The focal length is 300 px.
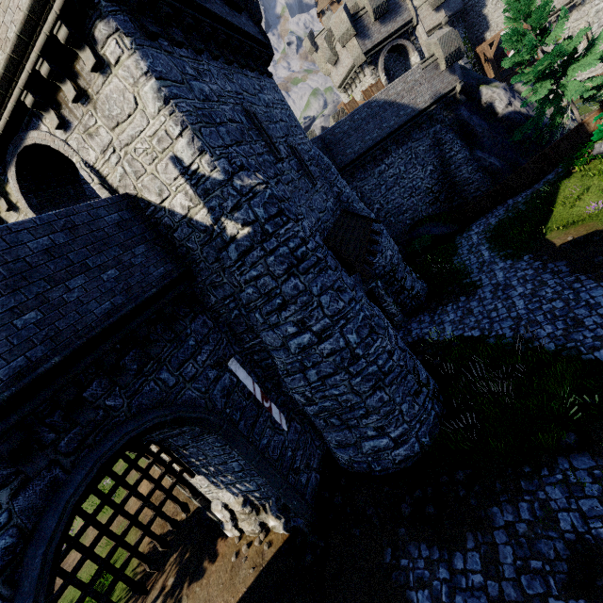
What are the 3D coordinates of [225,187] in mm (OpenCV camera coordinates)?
(-1913, -2888, 7605)

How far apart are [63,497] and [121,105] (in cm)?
826

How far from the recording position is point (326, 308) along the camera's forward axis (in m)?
8.23

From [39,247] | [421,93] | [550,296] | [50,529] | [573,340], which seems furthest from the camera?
[421,93]

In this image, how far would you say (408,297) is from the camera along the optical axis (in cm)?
1600

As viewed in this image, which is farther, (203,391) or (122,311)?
(203,391)

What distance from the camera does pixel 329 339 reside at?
836 centimetres

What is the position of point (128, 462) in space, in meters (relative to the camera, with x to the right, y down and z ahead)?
(-5.04, 4.68, 8.78)

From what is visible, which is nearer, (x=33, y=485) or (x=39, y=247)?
(x=33, y=485)

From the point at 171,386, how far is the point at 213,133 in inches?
258

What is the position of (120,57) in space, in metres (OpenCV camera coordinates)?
(-4.01, -5.39, 6.67)

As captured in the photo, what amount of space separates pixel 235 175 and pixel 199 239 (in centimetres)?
206

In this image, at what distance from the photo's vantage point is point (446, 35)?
19688 millimetres

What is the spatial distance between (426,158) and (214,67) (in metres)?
18.1

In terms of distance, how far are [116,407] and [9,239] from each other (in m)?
3.83

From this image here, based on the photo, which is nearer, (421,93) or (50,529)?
(50,529)

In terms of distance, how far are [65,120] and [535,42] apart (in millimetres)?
23044

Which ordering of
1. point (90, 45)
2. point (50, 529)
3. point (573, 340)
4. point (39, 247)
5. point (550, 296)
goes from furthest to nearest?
point (550, 296), point (573, 340), point (90, 45), point (39, 247), point (50, 529)

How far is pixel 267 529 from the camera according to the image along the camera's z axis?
418 inches

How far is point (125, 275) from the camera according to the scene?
23.9ft

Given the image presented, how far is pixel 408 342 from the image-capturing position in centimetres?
1408

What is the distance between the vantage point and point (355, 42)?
2309 cm

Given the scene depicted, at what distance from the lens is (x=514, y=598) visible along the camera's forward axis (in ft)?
18.9
